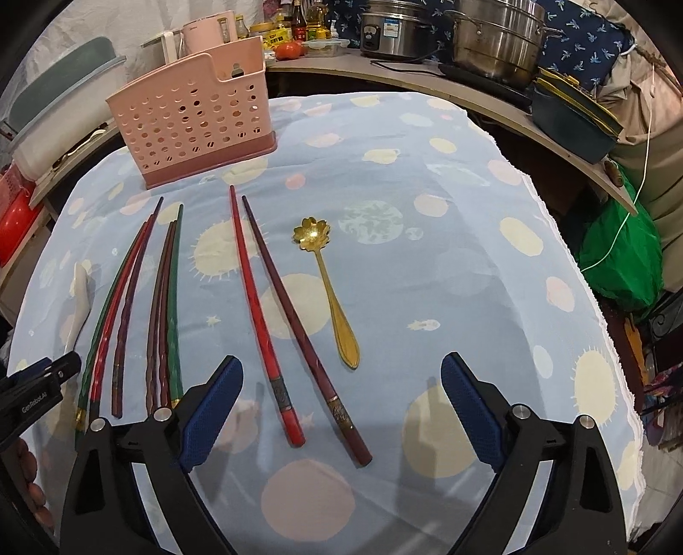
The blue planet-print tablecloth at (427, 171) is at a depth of 24.6 centimeters.
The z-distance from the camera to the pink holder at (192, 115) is 20.7 centimeters.
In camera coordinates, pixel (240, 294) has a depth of 17.8 centimeters.
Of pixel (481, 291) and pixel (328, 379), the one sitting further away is pixel (481, 291).
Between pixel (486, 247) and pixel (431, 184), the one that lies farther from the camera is pixel (431, 184).
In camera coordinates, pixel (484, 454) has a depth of 6.4 centimeters.
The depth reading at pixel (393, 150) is 26.9 centimeters.
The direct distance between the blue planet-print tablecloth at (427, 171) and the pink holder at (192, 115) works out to 26.1 centimeters.
